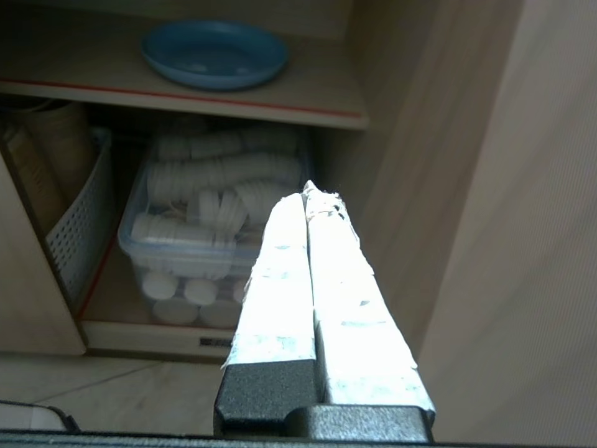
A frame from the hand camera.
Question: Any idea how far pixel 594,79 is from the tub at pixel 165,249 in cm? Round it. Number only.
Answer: 51

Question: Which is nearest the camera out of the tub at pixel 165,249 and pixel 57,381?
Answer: tub at pixel 165,249

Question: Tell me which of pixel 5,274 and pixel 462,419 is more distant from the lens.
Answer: pixel 5,274

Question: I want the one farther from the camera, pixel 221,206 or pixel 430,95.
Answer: pixel 221,206

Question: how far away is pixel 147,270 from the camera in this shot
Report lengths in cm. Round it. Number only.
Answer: 61

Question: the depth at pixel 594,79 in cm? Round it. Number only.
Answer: 20

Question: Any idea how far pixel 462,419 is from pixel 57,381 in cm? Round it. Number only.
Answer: 69

